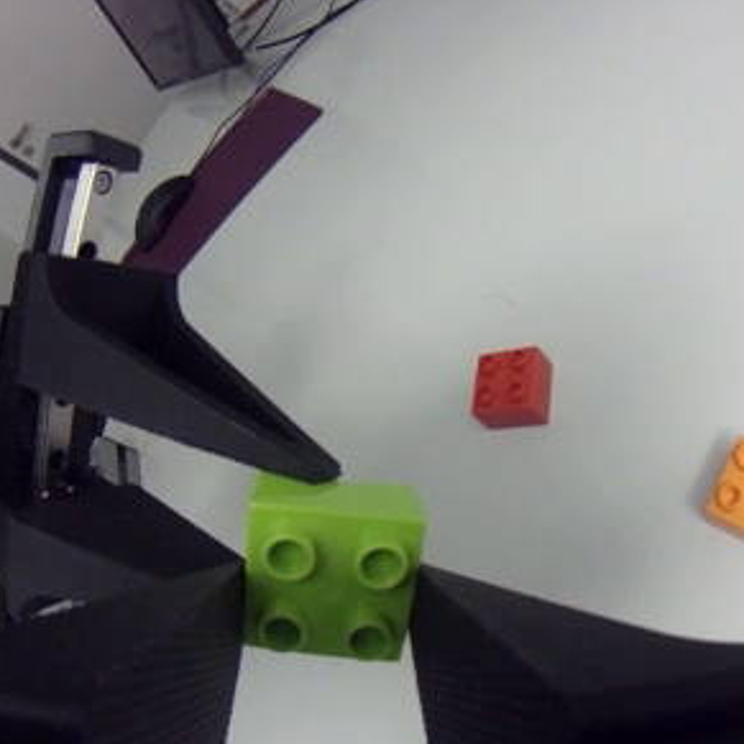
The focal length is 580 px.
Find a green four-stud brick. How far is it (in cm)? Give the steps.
Location: (336, 568)
Edges: (244, 559), (412, 575)
Size in pixels = √((412 - 244)² + (575 - 559)²) = 169 px
Real size ≈ 3.0 cm
Distance = focal length · real size / size in pixels = 580 · 3.0 / 169 = 10.3 cm
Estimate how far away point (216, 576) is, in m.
0.09
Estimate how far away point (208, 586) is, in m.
0.09
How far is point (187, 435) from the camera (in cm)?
11.6
